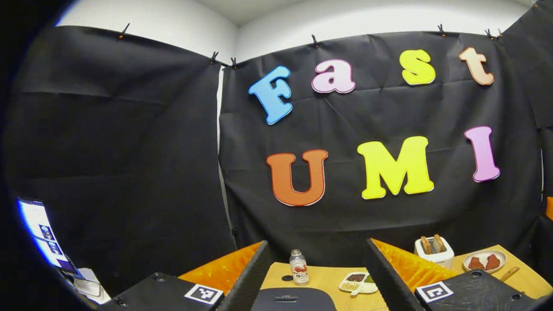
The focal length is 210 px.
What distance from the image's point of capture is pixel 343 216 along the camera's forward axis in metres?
0.822

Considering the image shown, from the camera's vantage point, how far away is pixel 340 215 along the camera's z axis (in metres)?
0.829

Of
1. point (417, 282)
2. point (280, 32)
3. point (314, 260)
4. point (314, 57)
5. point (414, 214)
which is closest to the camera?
point (417, 282)

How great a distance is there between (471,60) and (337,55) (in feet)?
2.497

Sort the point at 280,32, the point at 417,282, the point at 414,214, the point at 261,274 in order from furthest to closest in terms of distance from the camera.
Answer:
the point at 280,32
the point at 414,214
the point at 261,274
the point at 417,282

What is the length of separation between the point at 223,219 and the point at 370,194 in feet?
2.710

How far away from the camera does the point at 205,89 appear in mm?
1113

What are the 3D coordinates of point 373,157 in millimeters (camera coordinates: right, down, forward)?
(423, 10, 817)

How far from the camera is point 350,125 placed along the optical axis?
35.30 inches

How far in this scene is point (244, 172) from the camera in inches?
44.05

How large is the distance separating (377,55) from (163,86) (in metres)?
1.127

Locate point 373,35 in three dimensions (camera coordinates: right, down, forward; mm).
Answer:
(496, -770, 852)

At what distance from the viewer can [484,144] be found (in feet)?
1.762

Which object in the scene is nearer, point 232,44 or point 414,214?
point 414,214

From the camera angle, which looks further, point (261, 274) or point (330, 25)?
point (330, 25)

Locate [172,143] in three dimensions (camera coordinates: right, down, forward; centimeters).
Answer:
(-53.8, -6.8, 94.6)

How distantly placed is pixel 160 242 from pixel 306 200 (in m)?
0.776

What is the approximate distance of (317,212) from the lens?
34.64 inches

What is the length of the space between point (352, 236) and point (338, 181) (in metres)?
0.294

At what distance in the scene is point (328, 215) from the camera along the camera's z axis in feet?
2.805

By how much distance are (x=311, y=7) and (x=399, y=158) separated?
1.673 m

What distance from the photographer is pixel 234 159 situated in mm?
1150

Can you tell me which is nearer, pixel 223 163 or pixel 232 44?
pixel 223 163
